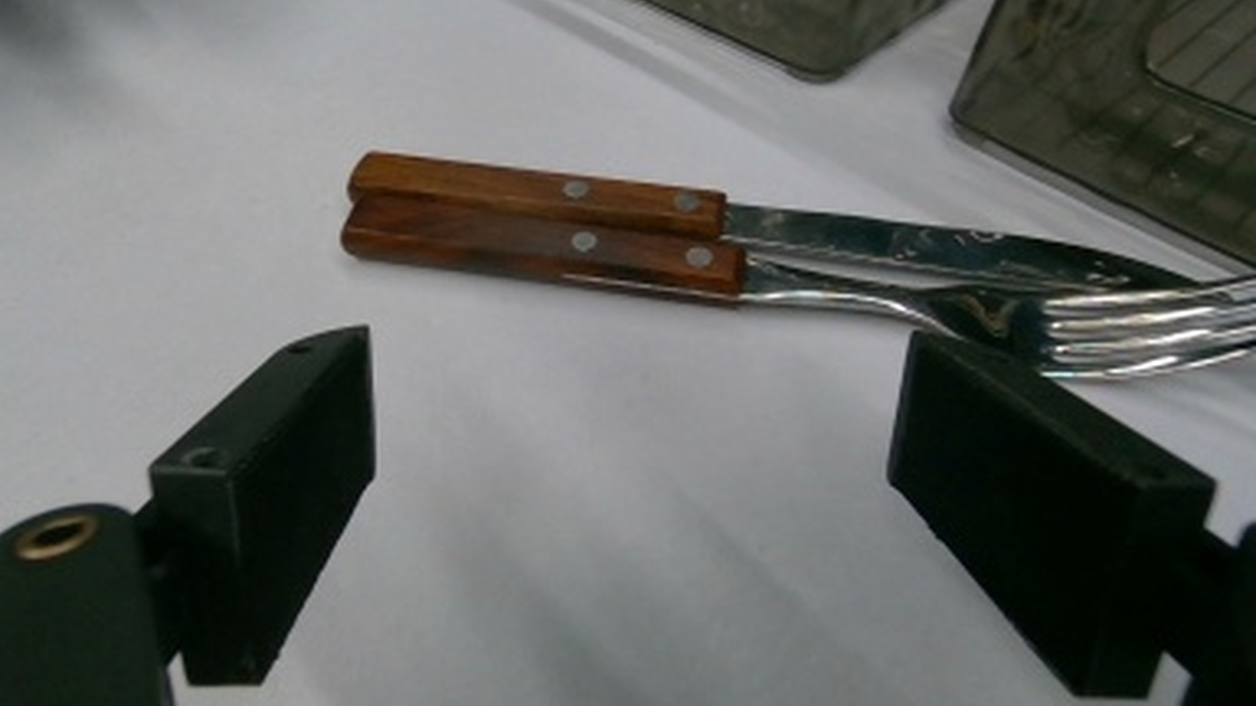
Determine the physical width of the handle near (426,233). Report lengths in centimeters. Probably around 1.4 cm.
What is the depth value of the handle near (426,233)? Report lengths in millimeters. Estimated at 171 mm.
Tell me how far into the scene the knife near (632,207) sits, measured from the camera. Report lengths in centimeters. The depth is 17.0 cm.
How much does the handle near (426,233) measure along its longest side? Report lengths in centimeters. Around 9.5 cm, longest side.
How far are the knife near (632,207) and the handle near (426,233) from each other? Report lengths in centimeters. ~5.0 cm
